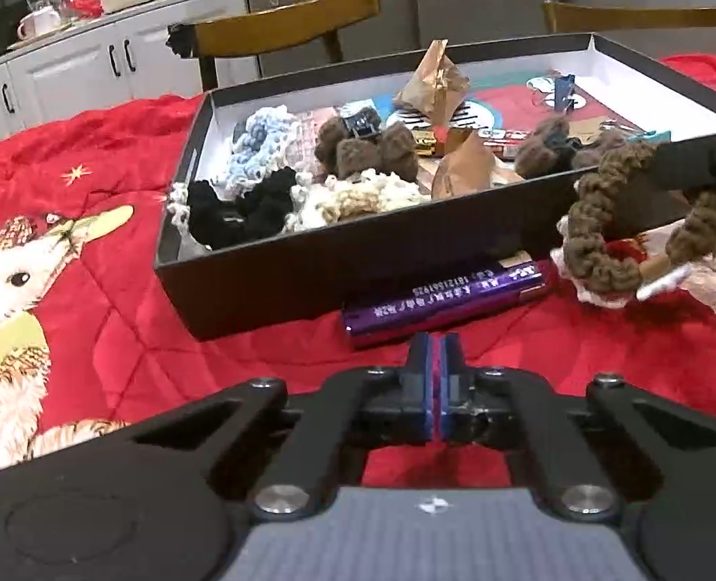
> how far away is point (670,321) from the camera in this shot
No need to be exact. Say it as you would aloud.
eighteen centimetres
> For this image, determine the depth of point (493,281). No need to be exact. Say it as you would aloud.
twenty centimetres
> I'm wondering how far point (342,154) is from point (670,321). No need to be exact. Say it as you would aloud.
seventeen centimetres
